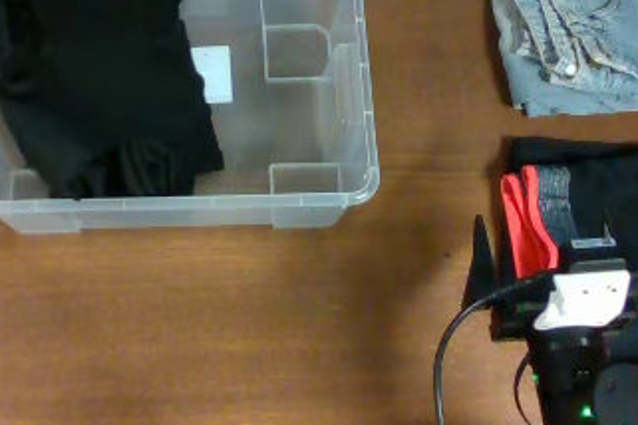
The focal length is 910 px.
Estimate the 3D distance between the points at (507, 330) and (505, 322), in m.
0.023
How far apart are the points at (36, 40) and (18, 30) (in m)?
0.015
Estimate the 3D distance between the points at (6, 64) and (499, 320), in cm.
42.8
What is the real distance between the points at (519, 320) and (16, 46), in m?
0.442
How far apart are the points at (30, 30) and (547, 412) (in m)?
0.483
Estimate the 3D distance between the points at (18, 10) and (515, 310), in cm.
44.2
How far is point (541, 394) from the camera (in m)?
0.706
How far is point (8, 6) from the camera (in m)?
0.667
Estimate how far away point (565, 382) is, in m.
0.681
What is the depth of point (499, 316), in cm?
71.2
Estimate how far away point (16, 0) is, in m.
0.668
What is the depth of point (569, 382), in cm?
68.0
